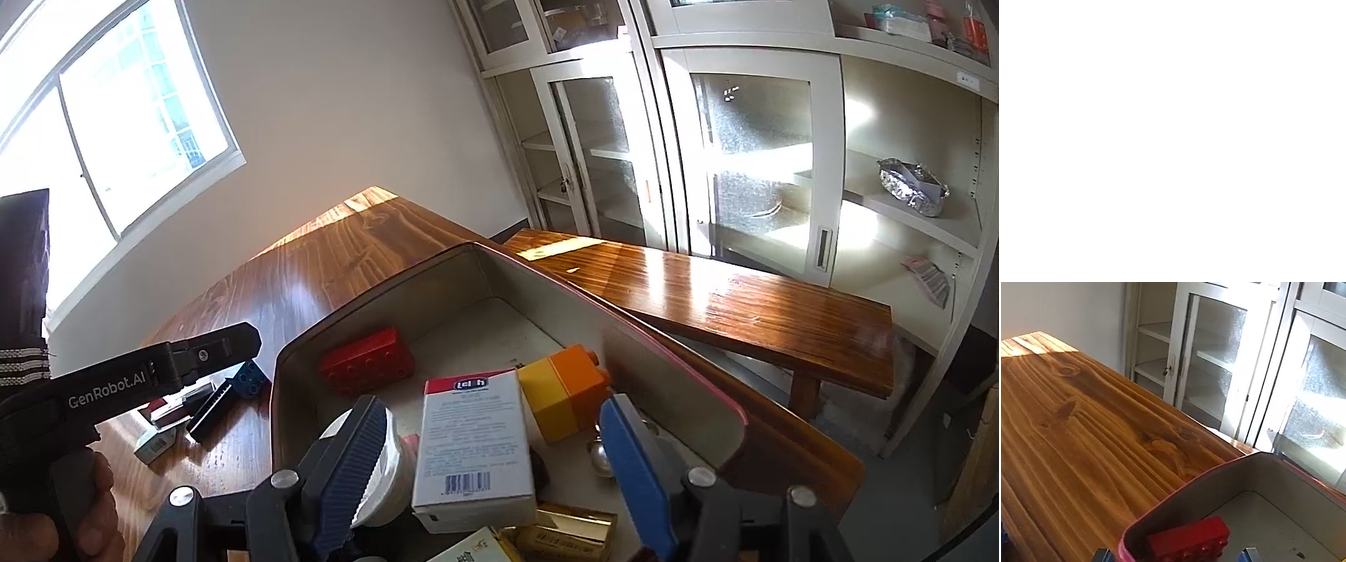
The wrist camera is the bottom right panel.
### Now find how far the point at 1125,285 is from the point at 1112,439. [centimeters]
About 129.0 cm, straight-line.

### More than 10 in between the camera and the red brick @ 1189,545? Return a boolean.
false

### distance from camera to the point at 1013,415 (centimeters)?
The camera is 37.5 cm from the point at 1013,415.

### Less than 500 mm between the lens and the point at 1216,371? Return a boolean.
false

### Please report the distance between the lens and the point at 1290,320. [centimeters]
Depth: 87.9 cm.

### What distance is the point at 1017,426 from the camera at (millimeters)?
Approximately 353 mm.

